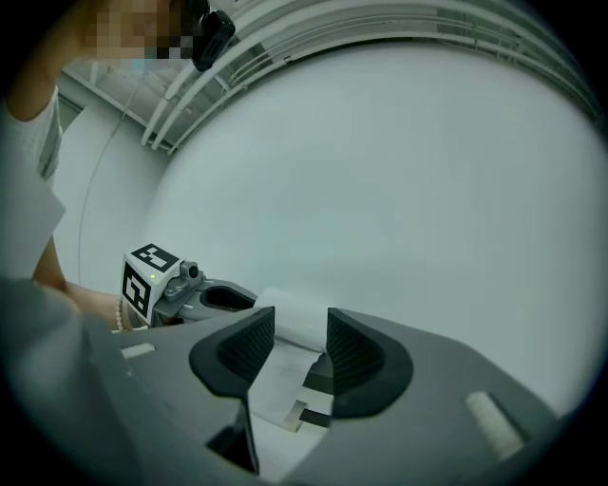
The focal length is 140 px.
Query: whats closer to the camera point (332, 333) or point (291, 252)
Result: Point (332, 333), by the look of it.
Query: How much more remote from the camera is point (228, 210) than point (427, 210) (cm)?
Result: The gap is 18.8 centimetres.
Query: Looking at this photo, what's the depth of point (323, 183) (cm)?
Result: It's roughly 25.0 centimetres from the lens.
Query: Could you tell me how far apart point (427, 210) and point (291, 252) really are (cm)?
Result: I'd say 22.2 centimetres.
Query: Report the depth value at point (415, 317). Report lengths in cm.
Result: Estimated at 14.1 centimetres.
Query: How far is point (323, 183) away from point (370, 322) (cm)?
Result: About 23.2 centimetres.
Query: Give the depth of point (370, 322) relative to the camera. Report lengths in cm.
Result: Depth: 7.6 centimetres.
